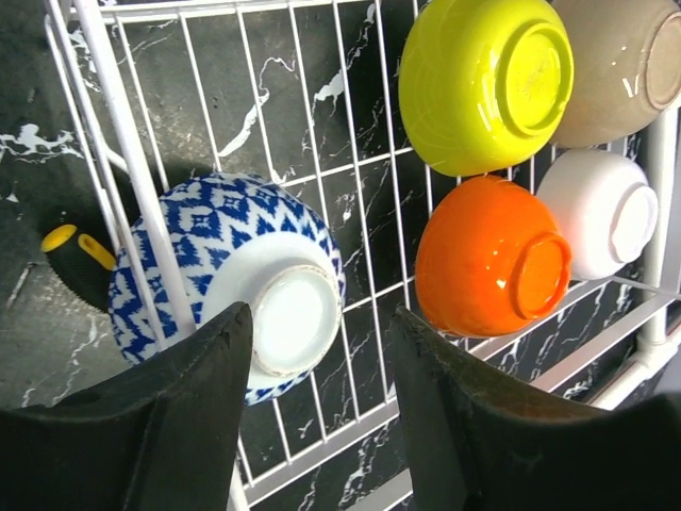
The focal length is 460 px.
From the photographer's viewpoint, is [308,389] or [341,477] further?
[341,477]

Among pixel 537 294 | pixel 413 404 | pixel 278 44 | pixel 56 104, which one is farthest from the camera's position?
pixel 537 294

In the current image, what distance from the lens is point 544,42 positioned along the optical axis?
249 mm

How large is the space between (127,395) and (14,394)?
212mm

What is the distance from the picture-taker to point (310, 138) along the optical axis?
291mm

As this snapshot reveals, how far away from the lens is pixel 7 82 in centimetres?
20.1

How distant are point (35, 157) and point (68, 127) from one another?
0.069 ft

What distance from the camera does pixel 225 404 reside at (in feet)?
0.37

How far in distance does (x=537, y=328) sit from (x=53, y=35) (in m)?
0.48

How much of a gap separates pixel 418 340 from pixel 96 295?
0.18 meters

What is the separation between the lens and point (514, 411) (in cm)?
6.7

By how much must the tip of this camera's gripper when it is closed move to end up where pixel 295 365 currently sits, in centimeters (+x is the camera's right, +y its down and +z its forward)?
(-1.2, 2.7, 4.3)

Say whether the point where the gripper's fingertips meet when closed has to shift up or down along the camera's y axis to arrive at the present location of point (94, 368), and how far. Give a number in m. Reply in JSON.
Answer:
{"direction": "down", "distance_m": 0.044}

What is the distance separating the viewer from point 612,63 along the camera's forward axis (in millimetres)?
287

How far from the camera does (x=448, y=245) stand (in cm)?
28.9

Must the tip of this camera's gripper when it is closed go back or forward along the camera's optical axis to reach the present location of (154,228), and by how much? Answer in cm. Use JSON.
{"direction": "back", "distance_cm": 3.4}

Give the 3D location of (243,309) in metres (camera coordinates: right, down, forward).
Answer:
(-0.030, 0.016, 0.139)

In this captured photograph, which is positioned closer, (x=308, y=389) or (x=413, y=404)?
(x=413, y=404)

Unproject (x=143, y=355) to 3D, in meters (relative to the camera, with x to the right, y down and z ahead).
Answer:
(-0.076, 0.038, 0.175)

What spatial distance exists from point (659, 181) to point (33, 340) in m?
0.60

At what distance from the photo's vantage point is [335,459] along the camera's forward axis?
0.37 m

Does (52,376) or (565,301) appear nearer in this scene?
(52,376)

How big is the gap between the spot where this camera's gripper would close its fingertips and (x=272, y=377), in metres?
0.06

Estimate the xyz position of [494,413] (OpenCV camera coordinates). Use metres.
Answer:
(0.021, 0.022, 0.063)

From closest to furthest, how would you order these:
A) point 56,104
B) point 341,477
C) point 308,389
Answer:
point 56,104 → point 308,389 → point 341,477

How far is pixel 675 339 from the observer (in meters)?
0.63

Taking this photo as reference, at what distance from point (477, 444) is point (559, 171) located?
1.092ft
